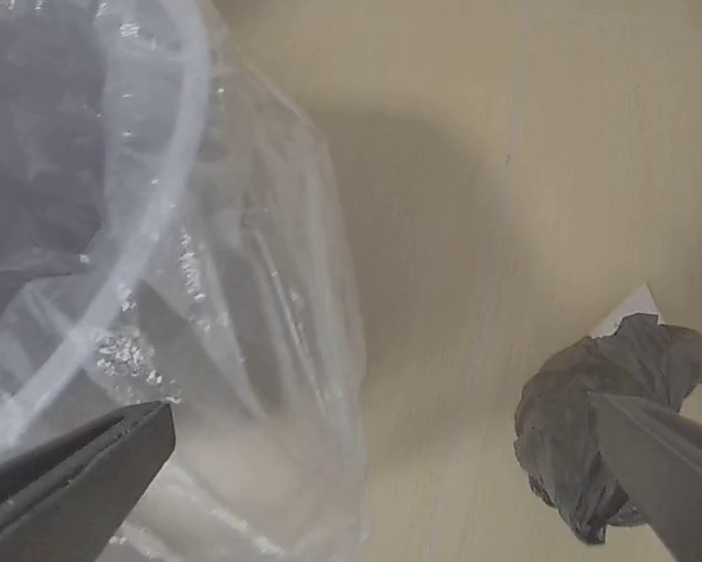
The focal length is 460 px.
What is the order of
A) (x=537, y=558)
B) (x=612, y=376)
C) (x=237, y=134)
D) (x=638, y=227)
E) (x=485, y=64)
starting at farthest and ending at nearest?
(x=485, y=64) > (x=638, y=227) > (x=537, y=558) > (x=612, y=376) > (x=237, y=134)

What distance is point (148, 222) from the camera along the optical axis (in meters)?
0.120

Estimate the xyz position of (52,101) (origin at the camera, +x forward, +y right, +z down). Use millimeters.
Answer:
(231, -177, -96)

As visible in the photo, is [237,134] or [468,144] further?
[468,144]

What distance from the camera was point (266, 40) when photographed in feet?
1.479

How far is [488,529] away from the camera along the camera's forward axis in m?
0.293

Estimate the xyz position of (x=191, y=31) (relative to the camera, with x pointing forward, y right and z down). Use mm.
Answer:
(137, -55, -81)

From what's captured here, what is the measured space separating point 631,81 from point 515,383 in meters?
0.307

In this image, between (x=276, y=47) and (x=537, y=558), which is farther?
(x=276, y=47)

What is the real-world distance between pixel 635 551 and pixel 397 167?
34.2 cm

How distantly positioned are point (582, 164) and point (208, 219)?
339mm

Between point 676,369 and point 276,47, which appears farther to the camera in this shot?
point 276,47

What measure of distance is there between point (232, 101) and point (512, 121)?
1.051 feet

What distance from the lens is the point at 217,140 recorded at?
0.419 ft

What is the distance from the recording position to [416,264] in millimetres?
357

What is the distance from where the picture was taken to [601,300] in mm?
326

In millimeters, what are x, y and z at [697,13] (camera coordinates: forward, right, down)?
(385, 396, -284)

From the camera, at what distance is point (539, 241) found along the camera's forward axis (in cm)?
34.7

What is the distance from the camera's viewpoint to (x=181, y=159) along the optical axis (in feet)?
0.398

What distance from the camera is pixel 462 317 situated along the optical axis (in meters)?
0.340

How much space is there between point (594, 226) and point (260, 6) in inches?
16.84

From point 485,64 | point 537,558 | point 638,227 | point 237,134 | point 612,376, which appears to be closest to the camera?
point 237,134

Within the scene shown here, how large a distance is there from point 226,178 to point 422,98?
12.49 inches
